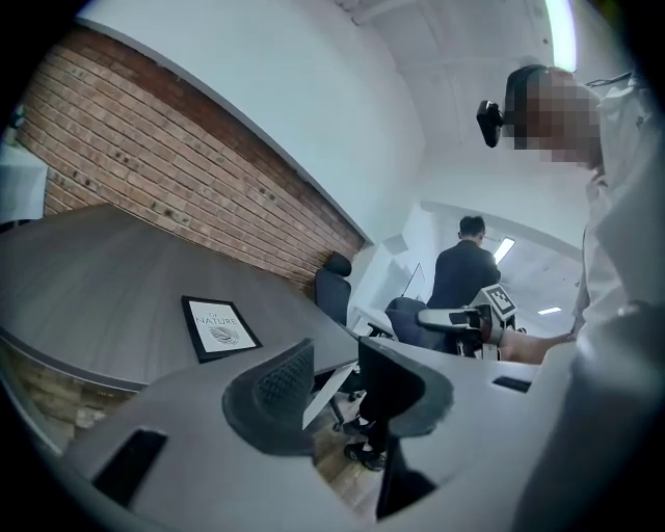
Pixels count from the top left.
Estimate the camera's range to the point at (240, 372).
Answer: 6.1 cm
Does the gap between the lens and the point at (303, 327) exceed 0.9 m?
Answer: no
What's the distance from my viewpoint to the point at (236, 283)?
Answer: 59.6 cm
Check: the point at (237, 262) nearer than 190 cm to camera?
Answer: yes
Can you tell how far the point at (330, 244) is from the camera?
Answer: 138.5 cm
